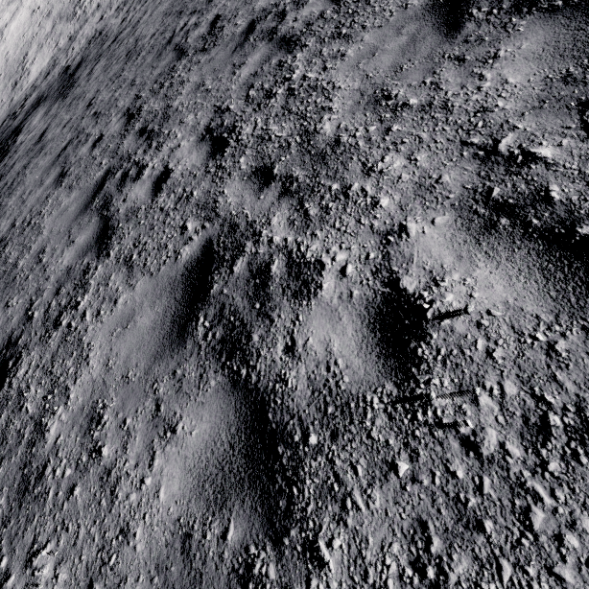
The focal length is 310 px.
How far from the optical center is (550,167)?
6.69 ft

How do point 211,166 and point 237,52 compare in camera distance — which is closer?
point 211,166

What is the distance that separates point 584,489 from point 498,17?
3913 millimetres

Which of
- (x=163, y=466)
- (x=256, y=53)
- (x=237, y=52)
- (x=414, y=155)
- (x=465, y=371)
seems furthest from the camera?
(x=237, y=52)

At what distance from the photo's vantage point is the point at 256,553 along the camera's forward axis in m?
1.66

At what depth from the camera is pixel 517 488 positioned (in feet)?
4.46

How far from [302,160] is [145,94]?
6262 millimetres

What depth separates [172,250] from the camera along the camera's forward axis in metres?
3.49

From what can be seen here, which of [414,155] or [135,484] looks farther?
[414,155]

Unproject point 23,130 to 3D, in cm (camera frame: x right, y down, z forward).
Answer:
(-1153, -695, 1302)

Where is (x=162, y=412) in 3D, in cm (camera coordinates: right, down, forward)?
(-105, 94, 242)

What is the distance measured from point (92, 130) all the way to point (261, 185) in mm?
7163

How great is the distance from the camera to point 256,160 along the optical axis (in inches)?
143

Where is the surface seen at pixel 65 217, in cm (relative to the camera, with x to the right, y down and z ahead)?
(-420, -141, 561)

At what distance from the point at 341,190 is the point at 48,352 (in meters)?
3.80

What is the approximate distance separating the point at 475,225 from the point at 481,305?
59 centimetres

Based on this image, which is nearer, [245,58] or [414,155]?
[414,155]

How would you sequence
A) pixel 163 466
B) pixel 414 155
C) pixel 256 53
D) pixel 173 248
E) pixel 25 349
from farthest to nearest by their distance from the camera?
pixel 256 53, pixel 25 349, pixel 173 248, pixel 414 155, pixel 163 466

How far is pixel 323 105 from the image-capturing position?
3.58 m

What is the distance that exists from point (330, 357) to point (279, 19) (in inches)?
253

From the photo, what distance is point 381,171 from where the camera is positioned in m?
2.67

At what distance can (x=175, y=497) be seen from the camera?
2022 mm

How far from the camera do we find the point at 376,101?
3185mm
